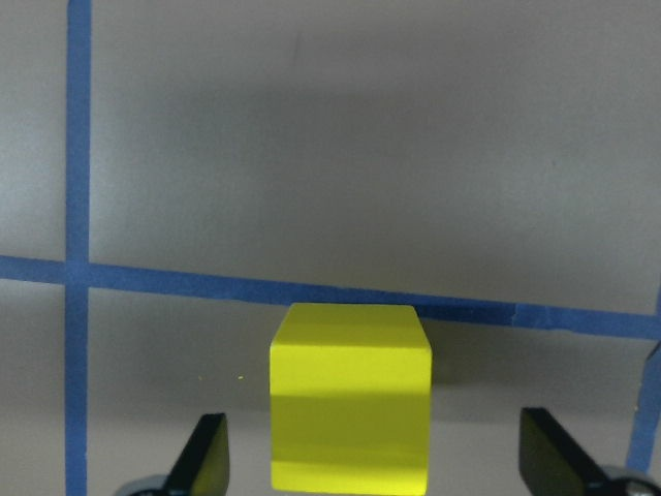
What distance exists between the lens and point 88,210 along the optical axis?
0.198 m

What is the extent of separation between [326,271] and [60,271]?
0.369ft

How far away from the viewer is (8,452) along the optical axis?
0.214m

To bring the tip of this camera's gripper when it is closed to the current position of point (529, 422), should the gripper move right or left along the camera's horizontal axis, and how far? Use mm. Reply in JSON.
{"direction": "right", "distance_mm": 44}

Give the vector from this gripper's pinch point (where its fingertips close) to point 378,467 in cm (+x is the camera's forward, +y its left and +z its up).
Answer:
(-1.0, -0.2, -1.1)

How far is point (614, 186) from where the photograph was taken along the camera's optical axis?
7.29 inches

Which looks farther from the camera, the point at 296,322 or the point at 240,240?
the point at 240,240

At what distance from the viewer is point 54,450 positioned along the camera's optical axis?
21.3 centimetres

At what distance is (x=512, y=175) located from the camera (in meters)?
0.187

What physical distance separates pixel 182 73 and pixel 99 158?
48 mm

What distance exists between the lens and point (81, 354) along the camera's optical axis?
20.6 cm

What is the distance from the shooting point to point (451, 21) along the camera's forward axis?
0.181 metres

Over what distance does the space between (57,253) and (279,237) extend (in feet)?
0.309

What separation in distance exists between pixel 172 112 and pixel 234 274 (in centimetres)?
6.9

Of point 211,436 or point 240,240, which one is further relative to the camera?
point 240,240

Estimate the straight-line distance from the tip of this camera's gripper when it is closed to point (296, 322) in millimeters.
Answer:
42

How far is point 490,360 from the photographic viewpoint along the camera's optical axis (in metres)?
0.197

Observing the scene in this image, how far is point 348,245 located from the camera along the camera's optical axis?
0.635 ft

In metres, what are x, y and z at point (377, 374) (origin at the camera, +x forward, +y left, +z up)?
(0.148, -0.014, -0.038)

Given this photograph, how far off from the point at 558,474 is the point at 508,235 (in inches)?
3.73

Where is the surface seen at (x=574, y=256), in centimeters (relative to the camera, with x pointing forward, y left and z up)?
(18.9, -9.6, -0.3)

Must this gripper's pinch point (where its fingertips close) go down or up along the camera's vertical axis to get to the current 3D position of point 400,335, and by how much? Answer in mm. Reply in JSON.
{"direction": "up", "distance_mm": 29}

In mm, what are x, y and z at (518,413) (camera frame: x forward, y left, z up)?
(199, -77, -68)

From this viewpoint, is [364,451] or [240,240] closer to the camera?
[364,451]

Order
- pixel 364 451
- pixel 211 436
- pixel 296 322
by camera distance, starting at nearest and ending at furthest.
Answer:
pixel 211 436
pixel 364 451
pixel 296 322

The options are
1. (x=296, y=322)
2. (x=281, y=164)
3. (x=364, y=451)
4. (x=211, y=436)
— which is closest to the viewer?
(x=211, y=436)

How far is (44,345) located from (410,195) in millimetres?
168
